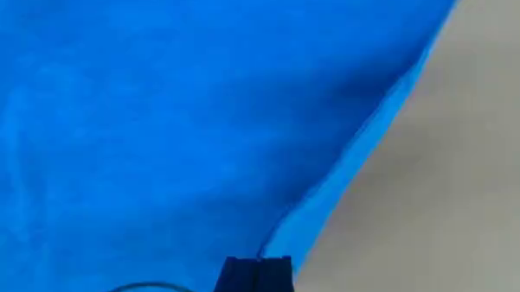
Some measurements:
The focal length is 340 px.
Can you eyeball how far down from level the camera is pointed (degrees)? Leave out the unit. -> 71
